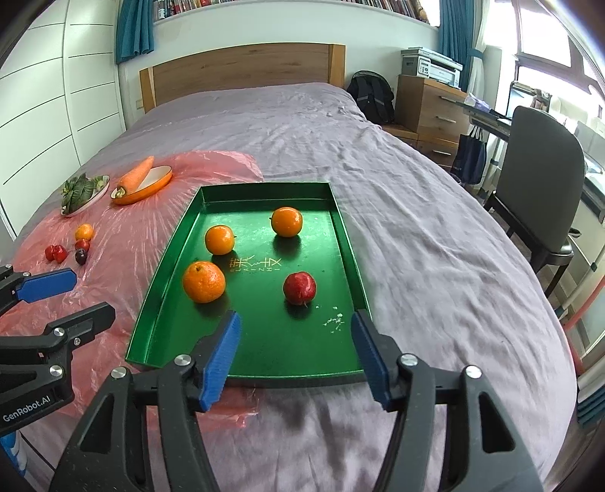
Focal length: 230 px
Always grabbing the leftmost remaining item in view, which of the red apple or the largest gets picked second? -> the red apple
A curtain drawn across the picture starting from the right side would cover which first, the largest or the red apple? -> the red apple
